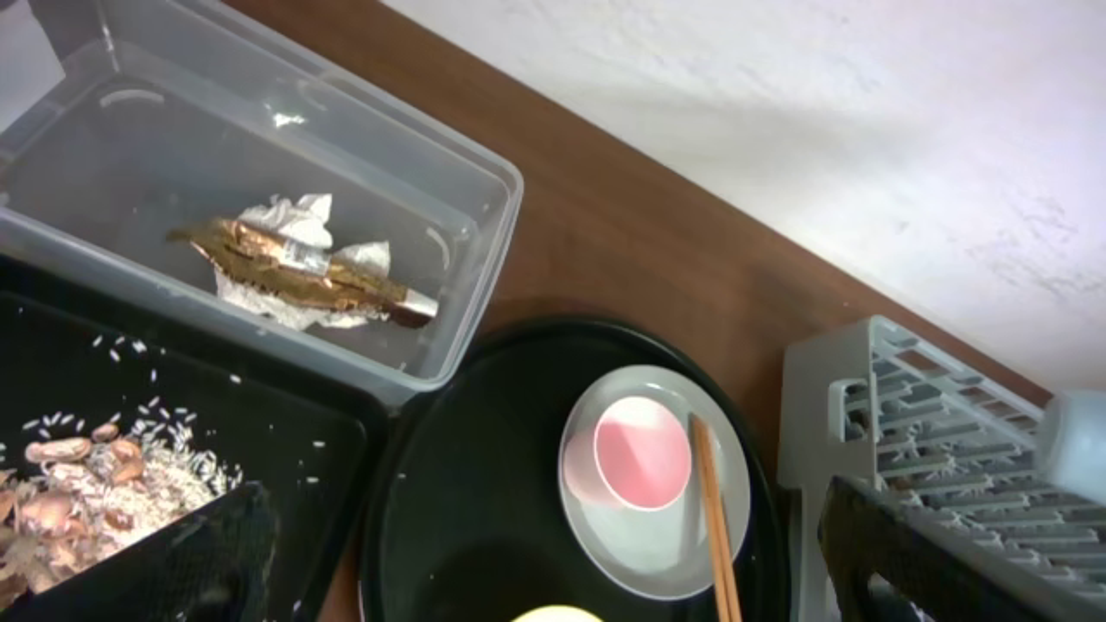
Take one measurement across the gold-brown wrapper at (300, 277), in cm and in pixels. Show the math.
Physical span ≈ 4.0 cm
Edges: (291, 303), (312, 248)
Span in pixels = √((312 - 291)² + (303 - 248)²) = 59 px
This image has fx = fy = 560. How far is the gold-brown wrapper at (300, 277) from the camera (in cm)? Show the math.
Depth = focal length × physical span / span in pixels = 560 × 4.0 / 59 = 38.0 cm
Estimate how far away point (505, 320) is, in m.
0.487
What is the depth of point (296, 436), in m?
0.379
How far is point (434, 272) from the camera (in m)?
0.465
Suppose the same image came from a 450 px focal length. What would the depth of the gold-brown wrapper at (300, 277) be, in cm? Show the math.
Depth = focal length × physical span / span in pixels = 450 × 4.0 / 59 = 30.5 cm
